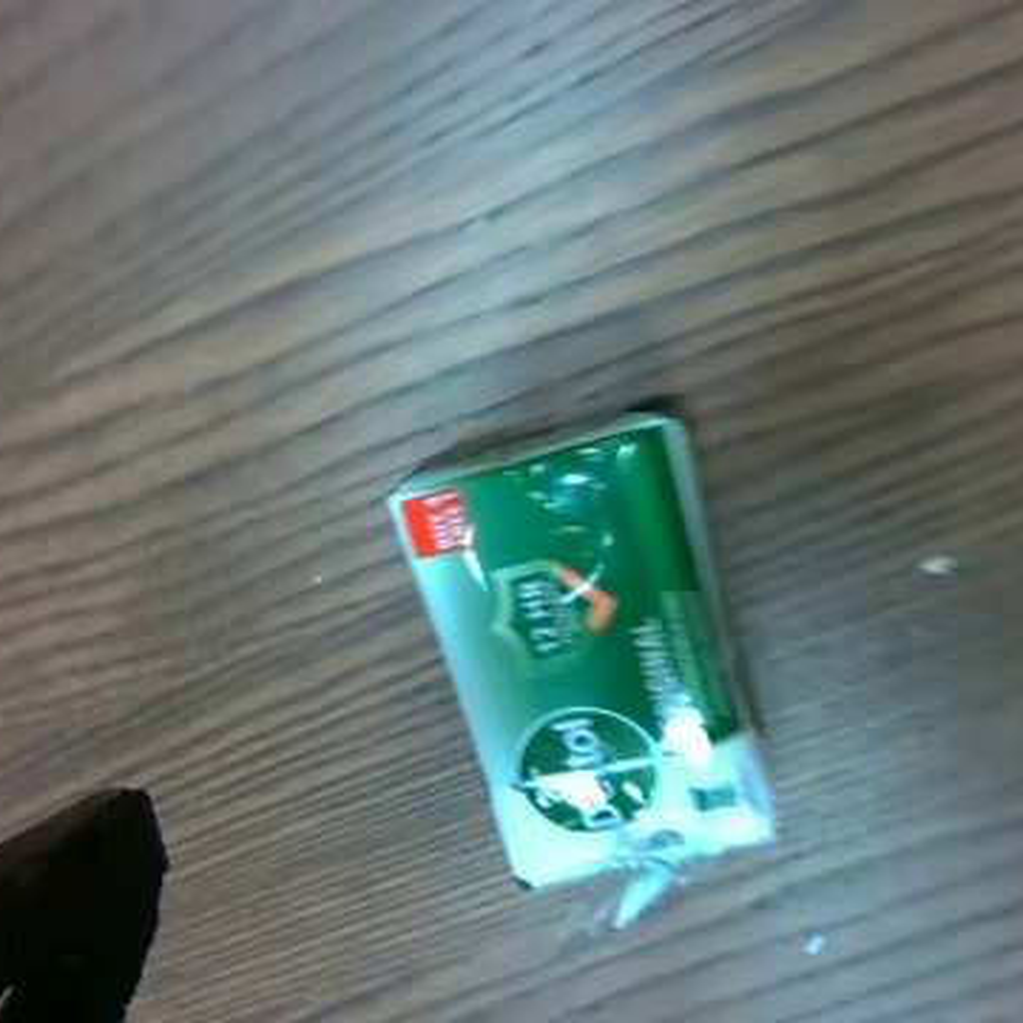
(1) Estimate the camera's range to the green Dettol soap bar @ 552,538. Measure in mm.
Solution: Estimated at 164 millimetres.
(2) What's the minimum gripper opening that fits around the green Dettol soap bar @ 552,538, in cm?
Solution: My estimate is 5.1 centimetres.
